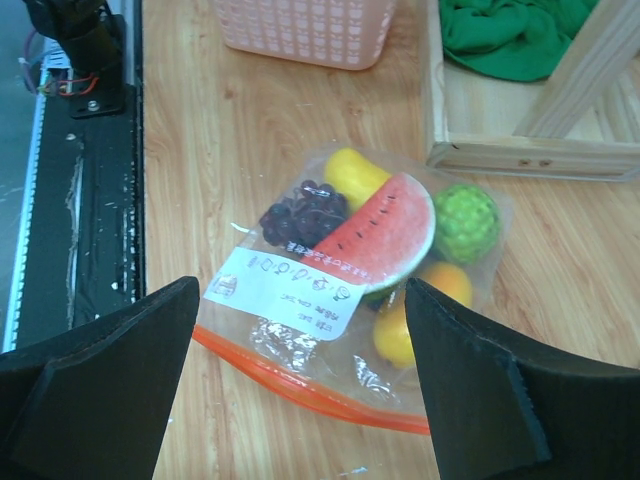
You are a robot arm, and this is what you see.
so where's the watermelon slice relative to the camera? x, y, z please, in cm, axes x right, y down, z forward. (4.8, 1.1, 32.8)
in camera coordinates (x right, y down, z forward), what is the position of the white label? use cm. (-4.0, 3.9, 31.6)
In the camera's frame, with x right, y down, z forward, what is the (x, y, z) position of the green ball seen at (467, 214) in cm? (13.8, -2.1, 35.6)
